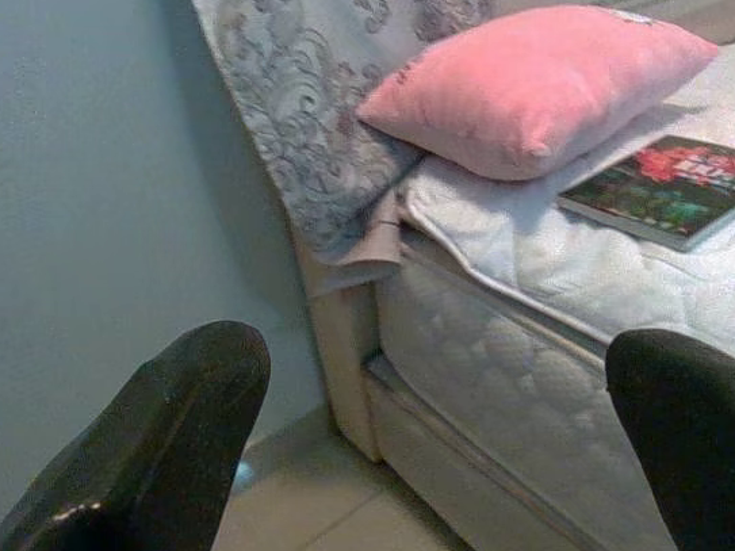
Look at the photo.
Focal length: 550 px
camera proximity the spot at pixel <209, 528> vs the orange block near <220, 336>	no orange block visible
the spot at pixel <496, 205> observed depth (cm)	60.1
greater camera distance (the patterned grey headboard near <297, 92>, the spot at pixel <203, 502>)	patterned grey headboard near <297, 92>
